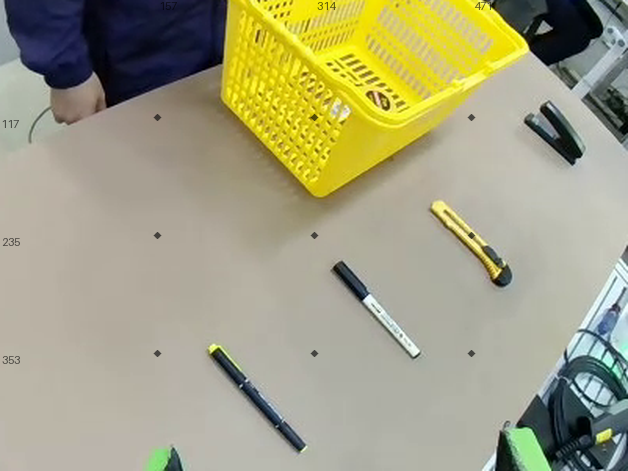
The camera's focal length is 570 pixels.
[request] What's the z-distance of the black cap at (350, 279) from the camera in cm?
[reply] 62.7 centimetres
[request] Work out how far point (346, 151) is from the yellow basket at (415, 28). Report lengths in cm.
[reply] 31.3 centimetres
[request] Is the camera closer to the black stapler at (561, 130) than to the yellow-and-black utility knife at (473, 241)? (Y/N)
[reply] N
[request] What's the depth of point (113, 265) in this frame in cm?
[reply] 54.4 centimetres
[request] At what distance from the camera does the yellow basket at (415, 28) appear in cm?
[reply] 78.7 centimetres
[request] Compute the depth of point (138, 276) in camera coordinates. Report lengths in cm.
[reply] 54.7 centimetres
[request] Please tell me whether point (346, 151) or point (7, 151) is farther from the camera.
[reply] point (7, 151)
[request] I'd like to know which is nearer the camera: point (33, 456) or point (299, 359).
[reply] point (33, 456)
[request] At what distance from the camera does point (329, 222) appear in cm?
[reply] 67.0 centimetres
